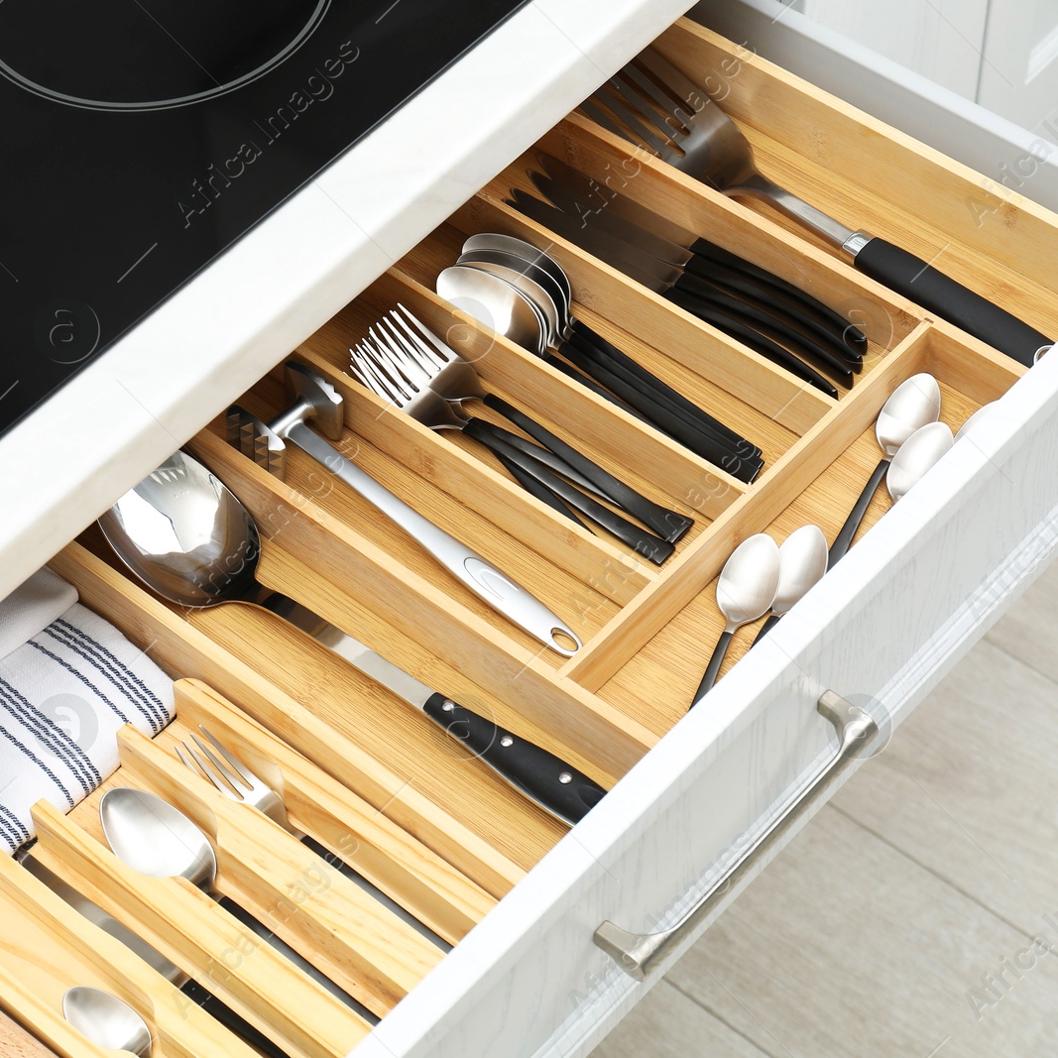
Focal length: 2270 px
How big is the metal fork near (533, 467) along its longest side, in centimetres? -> 20.7 centimetres
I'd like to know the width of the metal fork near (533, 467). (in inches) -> 1.0 inches
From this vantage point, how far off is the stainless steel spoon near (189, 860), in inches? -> 44.8 inches
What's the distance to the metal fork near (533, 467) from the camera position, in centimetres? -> 126.1 centimetres
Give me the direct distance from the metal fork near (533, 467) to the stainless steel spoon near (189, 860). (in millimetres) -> 301 millimetres
